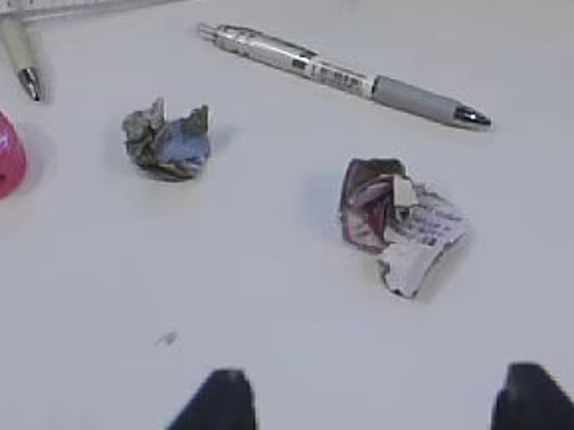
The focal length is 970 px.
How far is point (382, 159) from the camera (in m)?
0.40
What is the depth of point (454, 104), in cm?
43.4
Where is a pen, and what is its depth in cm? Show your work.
Pixel: (252, 44)
Endpoints: (198, 26), (488, 126)
Apparent span = √((488 − 198)² + (126 − 26)²) = 307 px
Real span ≈ 15.0 cm
Depth = focal length × real span ÷ apparent span = 970 × 15.0 ÷ 307 = 47.4 cm
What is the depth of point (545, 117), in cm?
44.3
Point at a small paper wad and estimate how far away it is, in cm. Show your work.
Pixel: (394, 216)
Endpoints: (344, 183), (437, 260)
Apparent span = √((437 − 344)² + (260 − 183)²) = 121 px
Real span ≈ 4.8 cm
Depth = focal length × real span ÷ apparent span = 970 × 4.8 ÷ 121 = 38.5 cm
